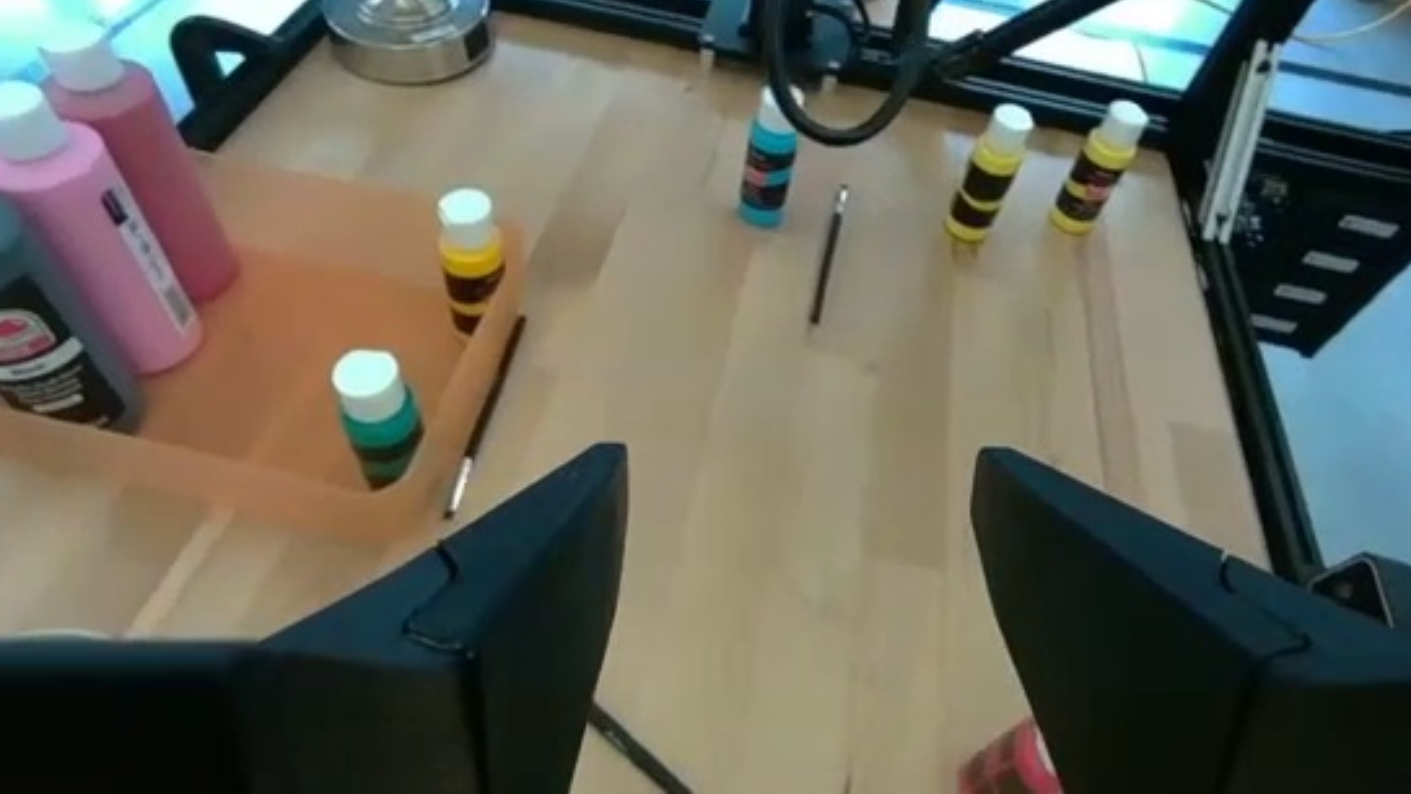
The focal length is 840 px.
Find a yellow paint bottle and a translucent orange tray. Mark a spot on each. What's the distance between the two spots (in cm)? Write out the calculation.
Yellow paint bottle: at (1114, 141), depth: about 57.9 cm
Translucent orange tray: at (325, 302), depth: about 51.2 cm
Gap in the image plane: about 52.7 cm
Depth gap = 57.9 - 51.2 = 6.7 cm
Distance = sqrt(gap in the image plane^2 + depth gap^2) = sqrt(52.7^2 + 6.7^2) = 53.1 cm
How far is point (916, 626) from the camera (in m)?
0.42
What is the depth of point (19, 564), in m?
0.39
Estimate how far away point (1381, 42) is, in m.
2.74
